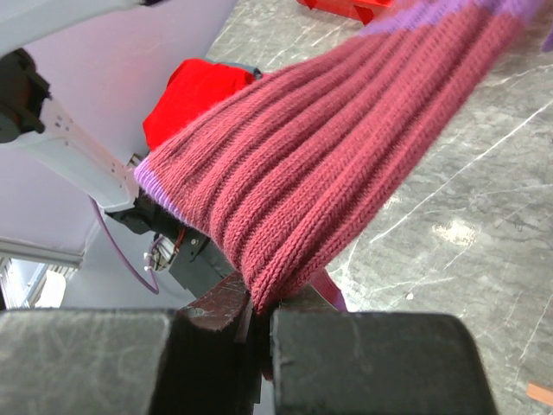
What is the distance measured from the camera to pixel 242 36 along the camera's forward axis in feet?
2.485

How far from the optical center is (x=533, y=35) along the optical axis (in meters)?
0.409

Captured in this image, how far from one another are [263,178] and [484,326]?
350 mm

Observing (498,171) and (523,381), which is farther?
(498,171)

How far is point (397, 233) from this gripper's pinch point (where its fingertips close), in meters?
0.316

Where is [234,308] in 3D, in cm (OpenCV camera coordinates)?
(-1.1, 2.3, 7.6)

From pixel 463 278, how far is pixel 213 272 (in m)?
0.376

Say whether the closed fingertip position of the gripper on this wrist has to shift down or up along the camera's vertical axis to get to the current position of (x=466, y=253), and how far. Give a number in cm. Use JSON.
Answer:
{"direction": "down", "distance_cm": 3.5}

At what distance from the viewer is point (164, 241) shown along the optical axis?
67.5 centimetres

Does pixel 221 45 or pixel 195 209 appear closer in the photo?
pixel 195 209

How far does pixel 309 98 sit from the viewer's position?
0.114 meters

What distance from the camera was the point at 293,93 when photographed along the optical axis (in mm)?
115

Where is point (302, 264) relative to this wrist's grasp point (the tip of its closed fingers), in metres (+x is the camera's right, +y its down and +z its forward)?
(0.011, -0.002, -0.056)

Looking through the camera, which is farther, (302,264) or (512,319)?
(512,319)

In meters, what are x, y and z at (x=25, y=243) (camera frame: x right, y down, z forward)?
(-0.582, 0.085, 0.760)

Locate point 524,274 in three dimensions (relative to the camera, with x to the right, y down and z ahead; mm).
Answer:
(245, 70, 342)

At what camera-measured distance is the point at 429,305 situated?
0.381 meters

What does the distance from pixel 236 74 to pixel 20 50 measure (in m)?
0.339

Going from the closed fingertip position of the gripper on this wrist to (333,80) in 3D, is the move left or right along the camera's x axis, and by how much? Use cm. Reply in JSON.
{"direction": "right", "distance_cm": 2.3}

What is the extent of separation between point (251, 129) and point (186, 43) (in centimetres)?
84.0

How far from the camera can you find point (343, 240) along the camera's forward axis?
98mm

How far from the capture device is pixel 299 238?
9.3 cm

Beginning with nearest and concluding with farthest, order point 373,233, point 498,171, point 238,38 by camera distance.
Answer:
point 498,171 < point 373,233 < point 238,38

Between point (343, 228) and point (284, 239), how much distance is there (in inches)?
0.69

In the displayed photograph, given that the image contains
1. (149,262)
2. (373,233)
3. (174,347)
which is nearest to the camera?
(174,347)

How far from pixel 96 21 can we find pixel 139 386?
85.3 cm

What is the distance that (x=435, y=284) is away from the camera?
385 millimetres
